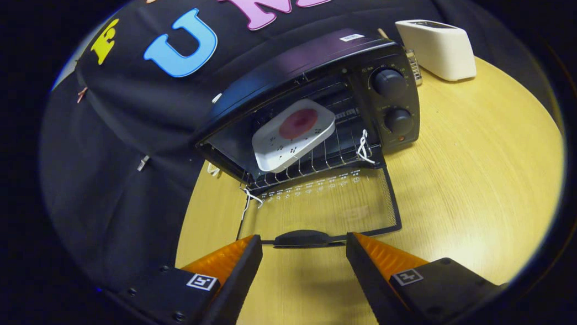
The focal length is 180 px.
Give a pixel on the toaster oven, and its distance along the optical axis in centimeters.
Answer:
(316,106), 31.8 centimeters

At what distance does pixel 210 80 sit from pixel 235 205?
23.67 inches

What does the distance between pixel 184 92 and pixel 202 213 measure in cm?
61.0

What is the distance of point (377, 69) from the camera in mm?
150

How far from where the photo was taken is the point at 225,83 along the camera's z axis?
26.25 inches

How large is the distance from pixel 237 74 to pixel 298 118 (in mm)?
501

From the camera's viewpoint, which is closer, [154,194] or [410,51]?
[410,51]

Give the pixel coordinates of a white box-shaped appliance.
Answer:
[437,48]

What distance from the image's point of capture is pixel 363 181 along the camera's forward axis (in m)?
0.268

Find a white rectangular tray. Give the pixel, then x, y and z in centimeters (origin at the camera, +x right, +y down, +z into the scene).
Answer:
(291, 137), at (0.5, -4.9, 30.3)

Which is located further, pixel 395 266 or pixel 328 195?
pixel 328 195

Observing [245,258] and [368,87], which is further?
[368,87]

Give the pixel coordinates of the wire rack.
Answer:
[327,159]

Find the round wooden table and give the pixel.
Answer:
[470,167]

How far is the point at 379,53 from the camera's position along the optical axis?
5.31 inches

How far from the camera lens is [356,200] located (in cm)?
25.3

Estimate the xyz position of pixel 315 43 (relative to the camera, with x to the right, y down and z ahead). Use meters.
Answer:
(0.041, -0.233, 0.244)

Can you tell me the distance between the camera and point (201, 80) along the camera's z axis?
643mm

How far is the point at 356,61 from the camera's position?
0.147 meters

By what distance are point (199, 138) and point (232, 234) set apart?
0.245 m

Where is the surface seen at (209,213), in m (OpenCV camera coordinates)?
(-0.227, 0.164, 0.463)

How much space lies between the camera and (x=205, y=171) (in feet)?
2.206
